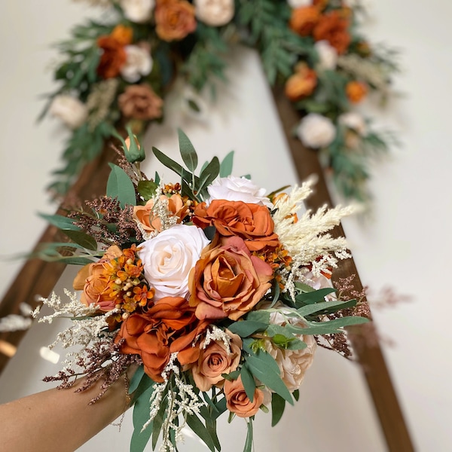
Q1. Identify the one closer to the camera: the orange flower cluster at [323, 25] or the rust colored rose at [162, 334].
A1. The rust colored rose, by the look of it.

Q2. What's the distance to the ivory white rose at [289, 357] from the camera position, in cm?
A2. The ivory white rose at [289, 357] sits about 71.1 centimeters away.

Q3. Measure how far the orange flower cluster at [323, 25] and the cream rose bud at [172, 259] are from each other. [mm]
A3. Around 878 millimeters.

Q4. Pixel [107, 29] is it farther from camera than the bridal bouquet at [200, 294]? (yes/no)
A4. yes

